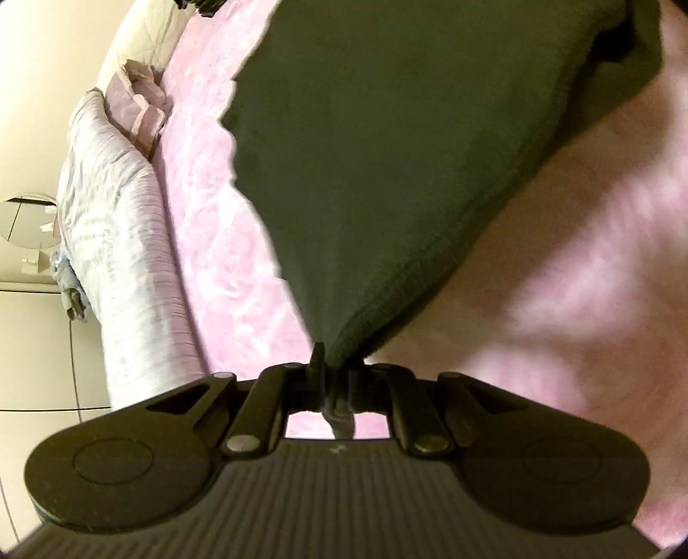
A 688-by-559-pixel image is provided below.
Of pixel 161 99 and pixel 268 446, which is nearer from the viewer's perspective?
pixel 268 446

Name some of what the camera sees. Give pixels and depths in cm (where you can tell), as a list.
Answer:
- dark green-black garment (387, 151)
- pink bedspread (224, 258)
- grey-white quilt (116, 241): 61.5 cm

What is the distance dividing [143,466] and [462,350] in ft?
0.637

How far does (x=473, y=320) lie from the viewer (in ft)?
0.646

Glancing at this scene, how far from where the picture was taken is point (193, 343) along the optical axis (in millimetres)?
501

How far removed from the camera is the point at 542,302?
6.52 inches

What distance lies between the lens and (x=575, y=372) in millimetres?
147

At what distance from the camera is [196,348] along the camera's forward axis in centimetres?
50.4

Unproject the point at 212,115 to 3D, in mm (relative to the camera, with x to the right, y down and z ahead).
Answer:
(-251, -325, 519)

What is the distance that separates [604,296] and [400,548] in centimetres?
17.5

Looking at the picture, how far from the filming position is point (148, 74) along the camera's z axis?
2.947ft

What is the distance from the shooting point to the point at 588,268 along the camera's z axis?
0.145 m

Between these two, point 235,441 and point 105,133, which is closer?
point 235,441

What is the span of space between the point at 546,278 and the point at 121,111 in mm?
1251

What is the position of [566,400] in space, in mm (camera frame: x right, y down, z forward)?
(133, 69, 149)

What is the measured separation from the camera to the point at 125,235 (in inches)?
23.75

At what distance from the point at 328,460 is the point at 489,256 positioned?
171mm
